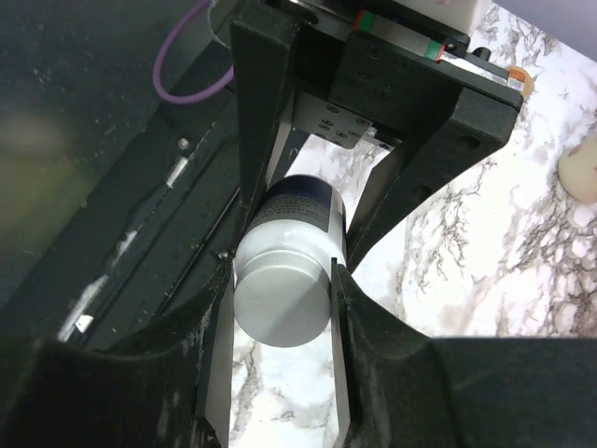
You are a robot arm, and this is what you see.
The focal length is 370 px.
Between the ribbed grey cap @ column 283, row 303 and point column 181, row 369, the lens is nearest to point column 181, row 369.
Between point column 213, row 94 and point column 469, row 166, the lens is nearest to point column 469, row 166.
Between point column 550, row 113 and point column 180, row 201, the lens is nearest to point column 180, row 201.
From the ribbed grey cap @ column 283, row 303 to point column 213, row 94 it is 0.346 m.
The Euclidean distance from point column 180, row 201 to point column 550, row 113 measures 0.500 m.
